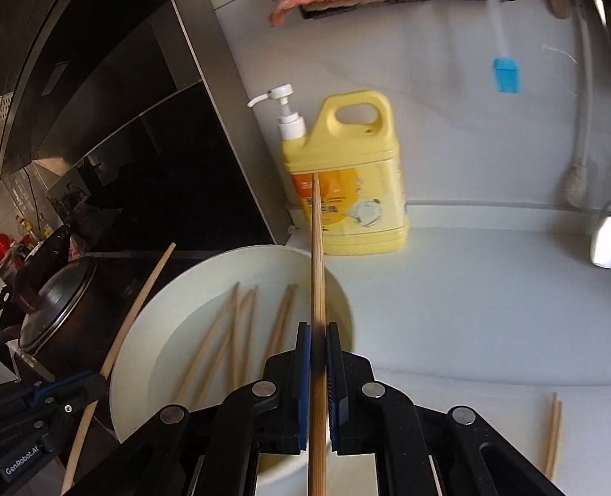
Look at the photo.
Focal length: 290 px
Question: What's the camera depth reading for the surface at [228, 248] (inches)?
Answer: 19.8 inches

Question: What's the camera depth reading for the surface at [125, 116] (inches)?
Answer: 14.7 inches

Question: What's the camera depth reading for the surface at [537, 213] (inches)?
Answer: 12.5 inches

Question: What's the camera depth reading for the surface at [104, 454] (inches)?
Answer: 9.9 inches

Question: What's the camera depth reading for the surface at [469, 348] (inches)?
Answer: 9.7 inches

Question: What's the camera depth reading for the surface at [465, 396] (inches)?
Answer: 8.1 inches

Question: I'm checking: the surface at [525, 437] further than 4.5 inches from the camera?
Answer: yes

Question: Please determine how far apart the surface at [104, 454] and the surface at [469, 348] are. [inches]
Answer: 19.2 inches

